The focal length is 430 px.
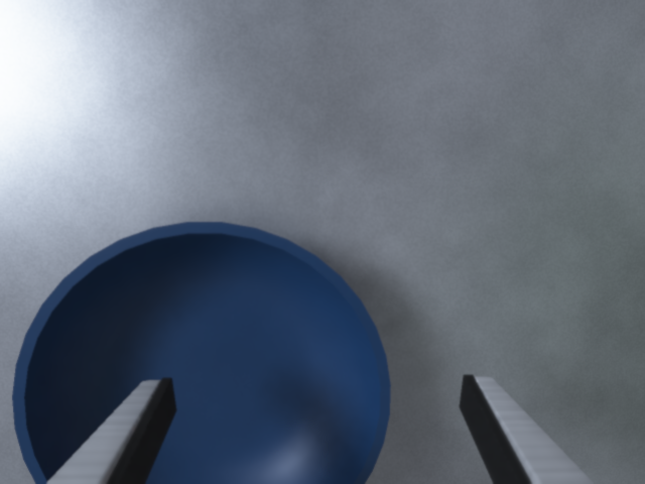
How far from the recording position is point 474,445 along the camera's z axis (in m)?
0.152

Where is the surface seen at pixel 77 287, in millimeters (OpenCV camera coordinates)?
(-64, 12, 111)

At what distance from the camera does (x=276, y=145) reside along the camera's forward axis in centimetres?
13.4

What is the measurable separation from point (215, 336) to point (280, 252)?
40 mm

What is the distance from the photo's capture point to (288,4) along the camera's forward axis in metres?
0.129

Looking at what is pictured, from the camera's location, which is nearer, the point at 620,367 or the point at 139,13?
the point at 139,13

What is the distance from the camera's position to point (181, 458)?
0.138 metres

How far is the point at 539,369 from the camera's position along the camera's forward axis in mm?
151

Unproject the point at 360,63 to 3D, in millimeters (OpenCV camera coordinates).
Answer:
(12, -56, 133)

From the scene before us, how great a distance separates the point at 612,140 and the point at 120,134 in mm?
159

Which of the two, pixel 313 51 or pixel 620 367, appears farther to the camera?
pixel 620 367

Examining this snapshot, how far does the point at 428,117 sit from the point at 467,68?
0.064 ft

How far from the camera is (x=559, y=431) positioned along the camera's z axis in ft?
0.507

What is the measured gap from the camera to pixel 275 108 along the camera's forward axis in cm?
13.2

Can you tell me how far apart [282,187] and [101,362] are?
0.251 feet

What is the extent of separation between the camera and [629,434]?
15.7 cm

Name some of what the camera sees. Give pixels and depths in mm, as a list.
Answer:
- bowl [227, 352]: 136 mm
